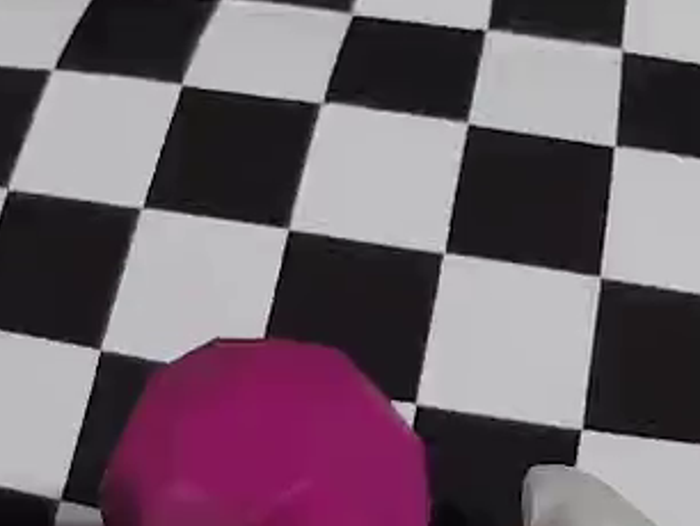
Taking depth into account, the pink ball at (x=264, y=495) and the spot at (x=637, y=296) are six centimetres apart.
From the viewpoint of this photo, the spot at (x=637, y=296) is fifteen centimetres away.
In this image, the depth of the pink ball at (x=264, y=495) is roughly eleven centimetres.
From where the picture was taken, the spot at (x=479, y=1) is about eighteen centimetres away.
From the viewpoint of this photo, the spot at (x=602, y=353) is fifteen centimetres away.
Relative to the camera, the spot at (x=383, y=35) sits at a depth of eighteen centimetres.
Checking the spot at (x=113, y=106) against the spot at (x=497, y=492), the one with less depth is the spot at (x=497, y=492).
